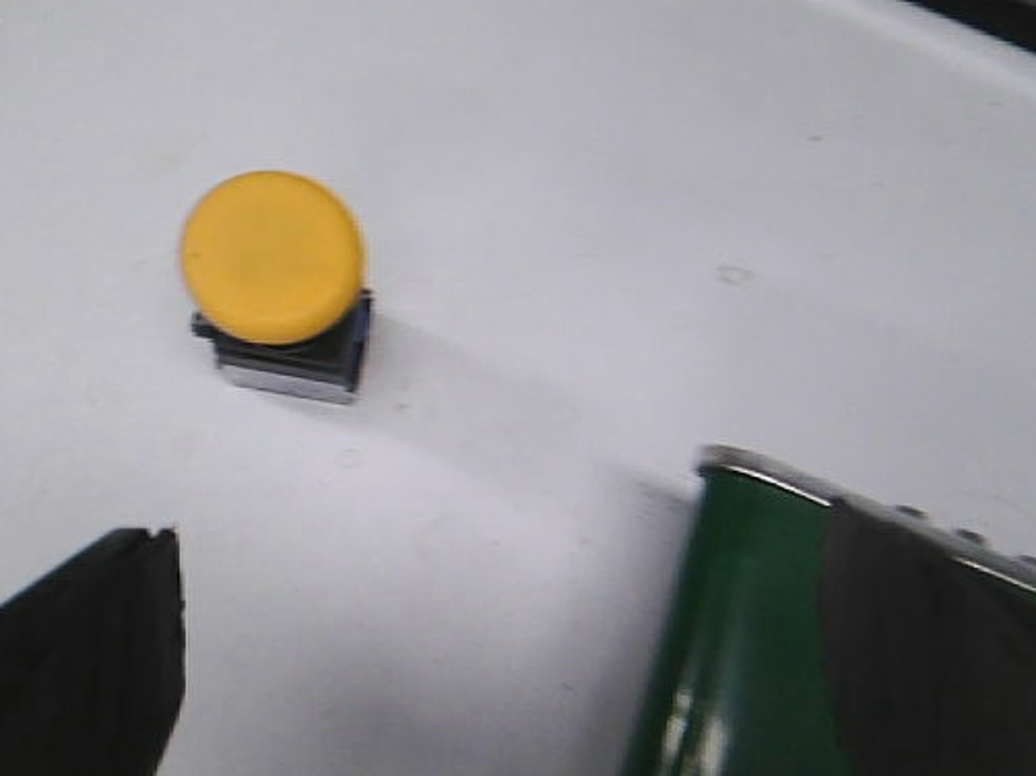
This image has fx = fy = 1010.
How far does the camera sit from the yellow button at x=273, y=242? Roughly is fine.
21 cm
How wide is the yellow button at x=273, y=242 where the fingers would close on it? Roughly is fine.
4 cm
